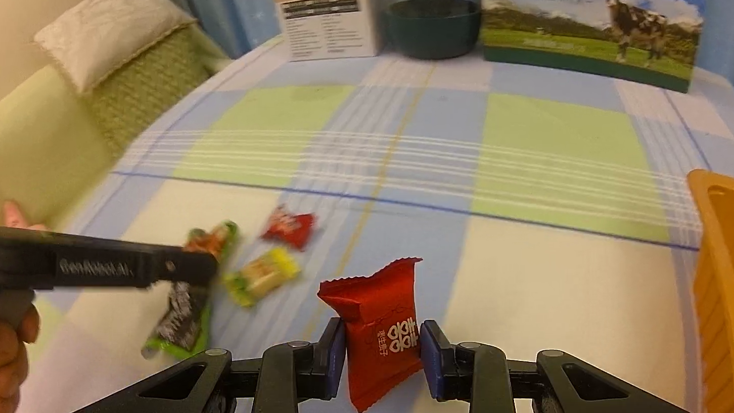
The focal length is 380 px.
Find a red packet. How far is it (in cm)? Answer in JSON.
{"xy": [376, 307], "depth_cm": 13.5}
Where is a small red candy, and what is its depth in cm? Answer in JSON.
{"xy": [292, 229], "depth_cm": 24.9}
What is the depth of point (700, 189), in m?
0.15
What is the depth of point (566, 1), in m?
0.33
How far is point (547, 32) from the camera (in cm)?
36.0
